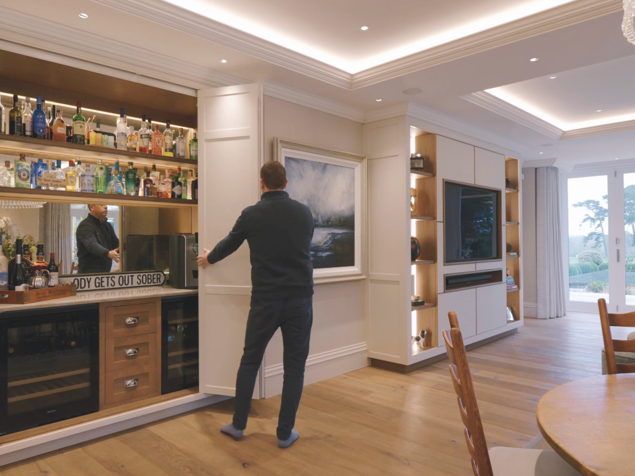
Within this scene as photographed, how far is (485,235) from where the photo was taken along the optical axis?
18.1ft

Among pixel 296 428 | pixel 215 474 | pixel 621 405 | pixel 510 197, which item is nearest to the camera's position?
pixel 621 405

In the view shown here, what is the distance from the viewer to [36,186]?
114 inches

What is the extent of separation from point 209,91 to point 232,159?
55 cm

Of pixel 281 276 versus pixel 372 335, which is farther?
pixel 372 335

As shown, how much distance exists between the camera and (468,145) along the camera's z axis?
5.21 meters

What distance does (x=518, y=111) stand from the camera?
4.91 metres

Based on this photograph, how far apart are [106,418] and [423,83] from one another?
3399 millimetres

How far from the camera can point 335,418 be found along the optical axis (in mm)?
3159

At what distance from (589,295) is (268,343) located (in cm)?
685

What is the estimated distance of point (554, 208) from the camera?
7542 millimetres

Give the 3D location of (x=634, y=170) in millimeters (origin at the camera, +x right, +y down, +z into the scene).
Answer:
(5208, -1118, 7637)

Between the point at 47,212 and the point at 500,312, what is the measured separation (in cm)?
509

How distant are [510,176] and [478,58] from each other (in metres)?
3.55

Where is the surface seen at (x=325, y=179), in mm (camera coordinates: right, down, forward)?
(65, -522, 4049)

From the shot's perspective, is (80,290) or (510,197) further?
(510,197)

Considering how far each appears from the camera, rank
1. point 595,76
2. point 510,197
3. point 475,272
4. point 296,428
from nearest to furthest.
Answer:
1. point 296,428
2. point 595,76
3. point 475,272
4. point 510,197

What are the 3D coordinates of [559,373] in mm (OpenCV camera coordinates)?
(2275, 1278, 4349)

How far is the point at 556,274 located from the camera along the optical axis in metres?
7.57

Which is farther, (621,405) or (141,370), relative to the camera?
(141,370)

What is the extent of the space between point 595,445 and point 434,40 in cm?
309

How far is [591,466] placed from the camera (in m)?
1.06

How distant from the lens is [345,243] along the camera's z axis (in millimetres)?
4247
